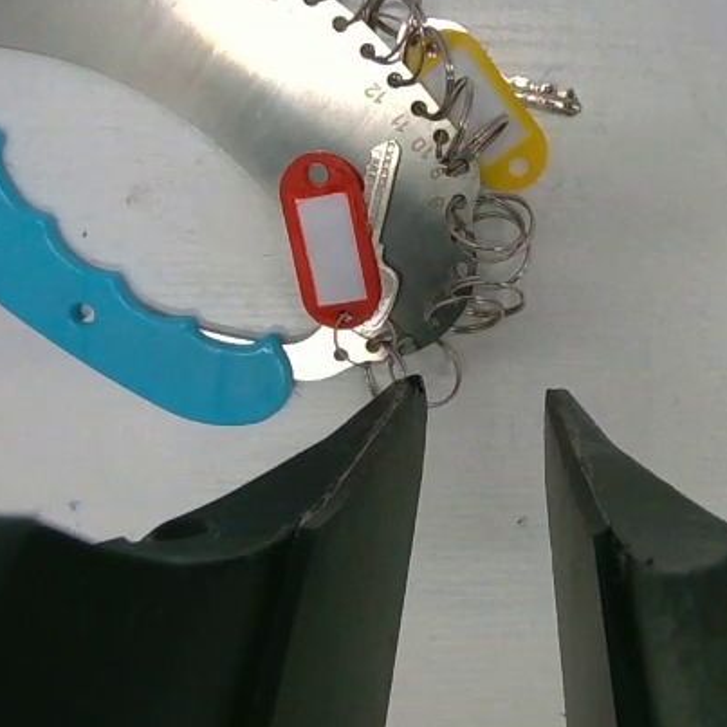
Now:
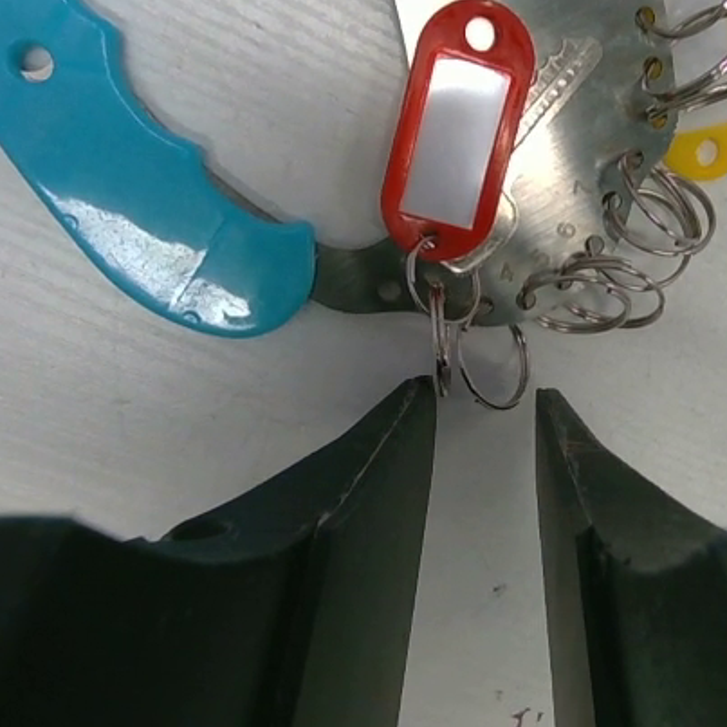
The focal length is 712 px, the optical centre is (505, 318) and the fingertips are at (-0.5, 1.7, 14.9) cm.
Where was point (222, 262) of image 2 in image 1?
[233, 378]
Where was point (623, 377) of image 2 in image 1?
[539, 344]
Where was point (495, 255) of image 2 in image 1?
[395, 305]
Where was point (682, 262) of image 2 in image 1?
[526, 254]
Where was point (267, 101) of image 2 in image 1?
[217, 272]
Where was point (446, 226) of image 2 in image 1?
[350, 303]
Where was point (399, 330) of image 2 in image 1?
[362, 375]
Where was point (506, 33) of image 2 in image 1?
[330, 166]
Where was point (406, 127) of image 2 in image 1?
[298, 252]
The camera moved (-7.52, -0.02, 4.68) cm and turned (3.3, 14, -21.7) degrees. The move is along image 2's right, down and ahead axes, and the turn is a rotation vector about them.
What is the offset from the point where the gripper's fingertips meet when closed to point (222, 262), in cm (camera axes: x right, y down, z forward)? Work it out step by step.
Match in image 1: (233, 378)
Lens distortion: small
With the camera's turn undone = (233, 378) rotated by (-3.3, -14, 21.7) degrees = (-1, 274)
Shift in x = -1 − 222 = -223 px
Pixels from centre = -1 − 505 = -506 px
Depth = (focal length × move right − pixels from centre × move ahead) ÷ shift = (712 × (-7.52) − (-506) × 4.68) ÷ (-223) = (-5354.24 − (-2368.08)) ÷ (-223) = -2986.16 ÷ (-223) = 13.4 cm
Right of the camera = (x − centre x) × depth ÷ focal length = (222 − 505) × 13.4 ÷ 712 = -5.3 cm
Down from the camera = (y − centre y) × depth ÷ focal length = (262 − 318) × 13.4 ÷ 712 = -1.1 cm
Offset = (right, down, depth) − fingertips = (-5.3, -1.1, 13.4) − (-0.5, 1.7, 14.9) = (-4.8, -2.8, -1.5) cm
Would the fingertips close on that exact spot? no
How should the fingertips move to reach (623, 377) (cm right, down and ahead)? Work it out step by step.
Match in image 1: (539, 344)
Lens distortion: small
With the camera's turn undone = (539, 344) rotated by (-3.3, -14, 21.7) degrees = (347, 363)
Shift in x = 347 − 623 = -276 px
Pixels from centre = 347 − 505 = -158 px
Depth = (focal length × move right − pixels from centre × move ahead) ÷ shift = (712 × (-7.52) − (-158) × 4.68) ÷ (-276) = (-5354.24 − (-739.44)) ÷ (-276) = -4614.8 ÷ (-276) = 16.7 cm
Right of the camera = (x − centre x) × depth ÷ focal length = (623 − 505) × 16.7 ÷ 712 = 2.8 cm
Down from the camera = (y − centre y) × depth ÷ focal length = (377 − 318) × 16.7 ÷ 712 = 1.4 cm
Offset = (right, down, depth) − fingertips = (2.8, 1.4, 16.7) − (-0.5, 1.7, 14.9) = (3.3, -0.3, 1.8) cm
Would the fingertips close on that exact spot? maybe
